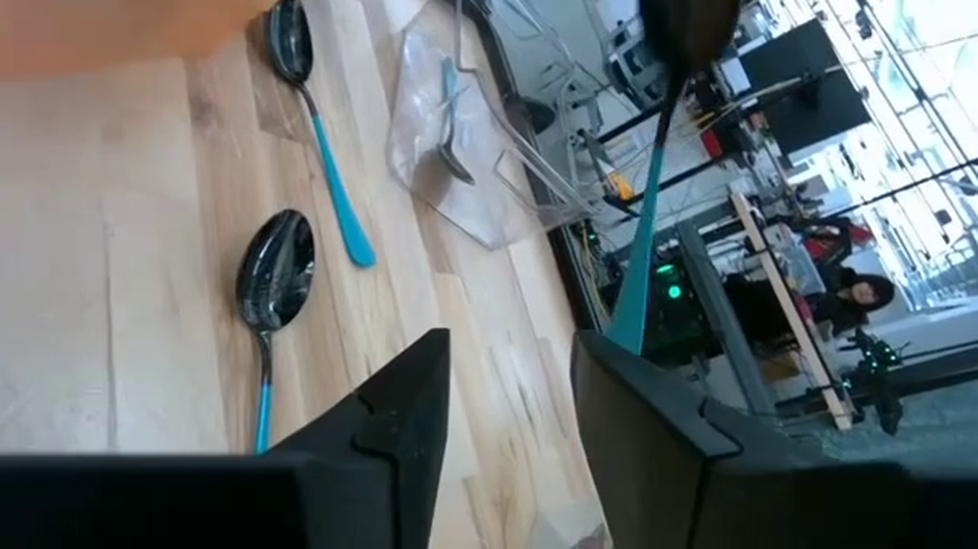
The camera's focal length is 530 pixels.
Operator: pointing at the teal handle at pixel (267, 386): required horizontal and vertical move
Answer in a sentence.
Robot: Jog 10.8 centimeters to the left and 9.3 centimeters down.
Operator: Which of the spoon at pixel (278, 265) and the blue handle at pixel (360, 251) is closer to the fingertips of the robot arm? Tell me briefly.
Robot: the spoon
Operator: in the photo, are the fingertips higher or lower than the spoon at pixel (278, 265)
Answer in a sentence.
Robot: The fingertips are lower in the photo.
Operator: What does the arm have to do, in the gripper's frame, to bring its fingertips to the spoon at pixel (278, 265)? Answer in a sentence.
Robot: The hand-frame displacement from the fingertips to the spoon at pixel (278, 265) is 10.6 centimeters to the left, 4.1 centimeters down and 15.5 centimeters forward.
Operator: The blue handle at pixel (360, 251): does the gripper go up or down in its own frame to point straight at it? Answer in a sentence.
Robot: For pointing at the blue handle at pixel (360, 251), the required vertical shift in the gripper's own frame is down.
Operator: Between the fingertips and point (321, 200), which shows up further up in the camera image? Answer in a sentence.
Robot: In the camera image, point (321, 200) appears further up.
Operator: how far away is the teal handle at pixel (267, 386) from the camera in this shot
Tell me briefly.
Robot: Roughly 25.8 centimeters from the viewpoint.
